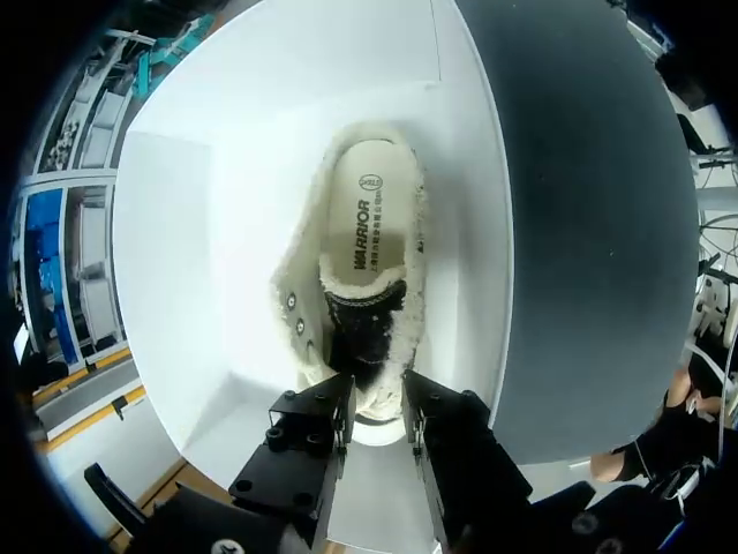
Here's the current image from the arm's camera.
How far does point (x=503, y=181) lie from the point of view of this shot? Round it. -> Around 0.16 meters.
How far does point (x=203, y=285) lie from the point of view of this shot? Round it. -> Around 0.25 meters.
How far does point (x=331, y=104) lie from the point of view of this shot? Round it. -> Around 0.18 meters.
How far does point (x=201, y=439) lie from the point of view of this shot? Round it. -> Around 0.20 meters.
How far does point (x=178, y=361) lie from the point of view of this shot? Round it. -> Around 0.20 meters.
